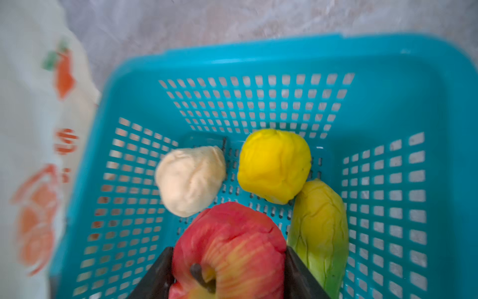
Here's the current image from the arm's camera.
### If someone named the wrong side of the green-yellow oblong fruit at pixel [321, 227] for the red apple from the camera's view, which side would the error say: left or right?
right

### If the red apple and the green-yellow oblong fruit at pixel [321, 227] were towed in a line straight toward the camera, would the green-yellow oblong fruit at pixel [321, 227] be in front?
no

### With pixel x growing to the right, is the x of the green-yellow oblong fruit at pixel [321, 227] minus the x of the red apple negative or positive?
positive

### If the arm drove the camera straight at either of the yellow lemon or the red apple at the same speed, which would leave less time to stop before impact?
the red apple

